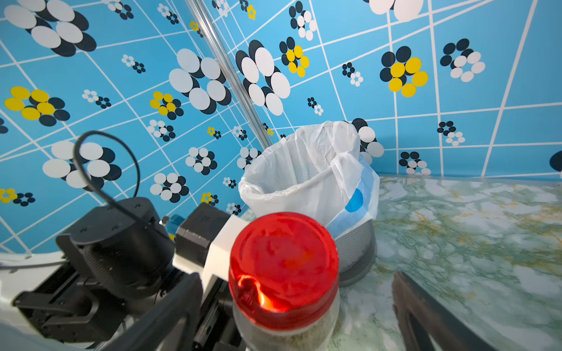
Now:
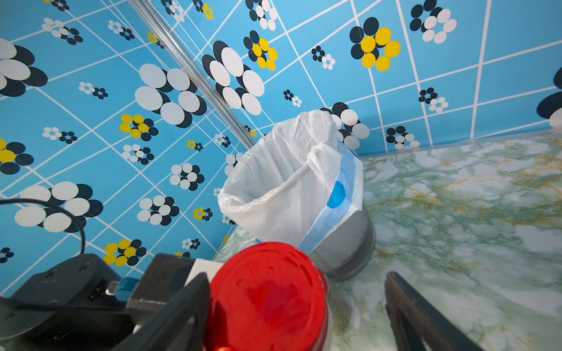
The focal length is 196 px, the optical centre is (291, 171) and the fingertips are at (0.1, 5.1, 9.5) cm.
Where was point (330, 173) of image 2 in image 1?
[351, 180]
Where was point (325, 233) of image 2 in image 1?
[337, 235]
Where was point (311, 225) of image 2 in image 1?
[326, 224]
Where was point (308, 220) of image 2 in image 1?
[322, 220]
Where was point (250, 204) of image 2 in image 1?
[271, 194]
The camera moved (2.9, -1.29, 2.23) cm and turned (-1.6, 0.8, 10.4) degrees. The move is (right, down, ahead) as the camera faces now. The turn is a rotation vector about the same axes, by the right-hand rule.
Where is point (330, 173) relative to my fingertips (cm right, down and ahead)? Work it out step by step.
Match in image 1: (351, 180)
Lens distortion: small
Without the rotation = (351, 180) rotated by (1.6, -0.8, -10.4) degrees = (348, 164)
Shift in x = 348 - 330 = 18 px
Pixels from centre = 348 - 291 = 57 px
Depth = (focal length * move right - pixels from centre * move ahead) / shift = (196 * 2.9 - 57 * 2.23) / 18 = (568.4 - 127.11) / 18 = 441.29 / 18 = 24.5 cm
Right of the camera = (x - centre x) * depth / focal length = (330 - 291) * 24.5 / 196 = 4.9 cm
Down from the camera = (y - centre y) * depth / focal length = (173 - 171) * 24.5 / 196 = 0.2 cm
From the fingertips = (right, down, depth) - fingertips = (4.9, 0.2, 24.5) - (0.1, 5.1, 9.5) = (4.8, -4.9, 15.0) cm
Is that point where the fingertips would close? no
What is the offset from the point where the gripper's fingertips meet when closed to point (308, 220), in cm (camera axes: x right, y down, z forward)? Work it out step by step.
Match in image 1: (322, 220)
Lens distortion: small
Without the rotation = (322, 220) rotated by (1.6, -0.8, -10.4) degrees = (327, 208)
Shift in x = 327 - 308 = 19 px
Pixels from centre = 327 - 291 = 36 px
Depth = (focal length * move right - pixels from centre * move ahead) / shift = (196 * 2.9 - 36 * 2.23) / 19 = (568.4 - 80.28) / 19 = 488.12 / 19 = 25.7 cm
Right of the camera ~ 2.3 cm
Down from the camera ~ 5.9 cm
From the fingertips = (right, down, depth) - fingertips = (2.3, 5.9, 25.7) - (0.1, 5.1, 9.5) = (2.2, 0.8, 16.2) cm
Is that point where the fingertips would close? no
